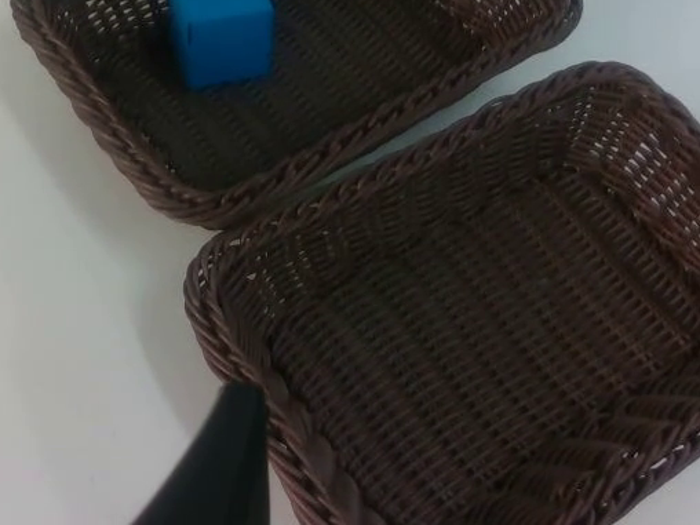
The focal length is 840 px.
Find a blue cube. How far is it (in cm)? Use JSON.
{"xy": [221, 21], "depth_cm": 46.2}
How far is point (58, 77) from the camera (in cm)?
43.2
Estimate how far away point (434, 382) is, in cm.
42.5
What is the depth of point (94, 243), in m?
0.463
